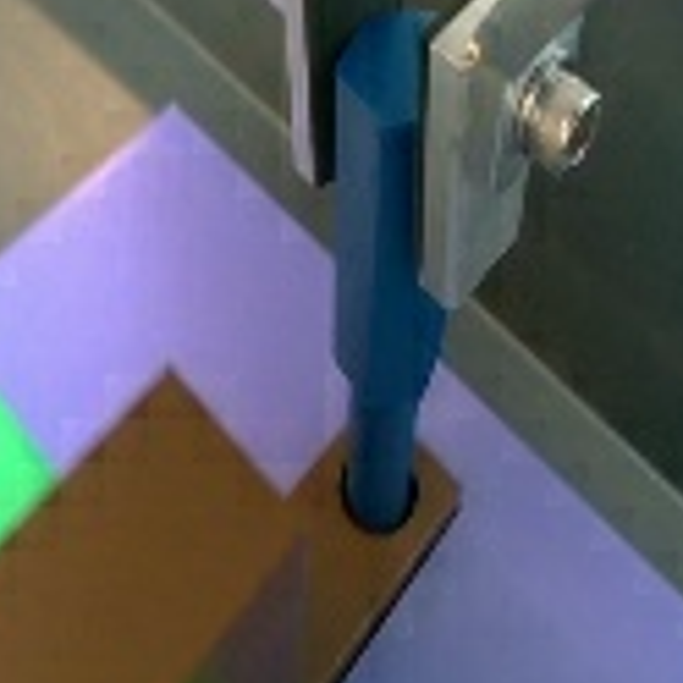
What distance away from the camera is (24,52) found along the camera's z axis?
35.3 centimetres

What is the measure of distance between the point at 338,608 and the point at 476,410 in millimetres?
61

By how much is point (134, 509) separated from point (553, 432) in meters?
0.197

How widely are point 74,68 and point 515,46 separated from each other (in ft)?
0.914

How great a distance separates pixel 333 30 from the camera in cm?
14.0

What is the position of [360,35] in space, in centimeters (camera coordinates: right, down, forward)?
(0.3, -3.8, 14.3)

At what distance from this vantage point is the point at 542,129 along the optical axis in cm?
11.3

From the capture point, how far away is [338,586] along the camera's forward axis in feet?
0.645

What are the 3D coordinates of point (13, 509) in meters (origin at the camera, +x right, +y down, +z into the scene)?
(-0.056, 0.022, 0.148)

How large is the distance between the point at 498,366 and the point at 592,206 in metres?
0.054

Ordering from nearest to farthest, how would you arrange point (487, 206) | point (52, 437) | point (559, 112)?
point (559, 112) < point (487, 206) < point (52, 437)

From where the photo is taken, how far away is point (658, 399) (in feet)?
0.926

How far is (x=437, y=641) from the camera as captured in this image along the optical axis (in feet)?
0.659

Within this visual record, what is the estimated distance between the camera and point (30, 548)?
121 mm

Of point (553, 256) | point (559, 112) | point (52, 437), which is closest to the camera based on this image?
point (559, 112)

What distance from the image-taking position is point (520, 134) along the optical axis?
0.380 ft

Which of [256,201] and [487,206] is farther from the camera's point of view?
[256,201]

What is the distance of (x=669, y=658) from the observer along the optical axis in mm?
204

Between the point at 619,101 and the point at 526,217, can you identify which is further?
the point at 526,217

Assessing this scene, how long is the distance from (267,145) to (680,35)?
15.9cm

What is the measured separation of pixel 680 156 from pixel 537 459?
0.284ft

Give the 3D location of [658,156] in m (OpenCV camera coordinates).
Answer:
(0.096, -0.042, 0.259)

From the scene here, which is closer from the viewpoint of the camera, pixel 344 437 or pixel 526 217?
pixel 344 437
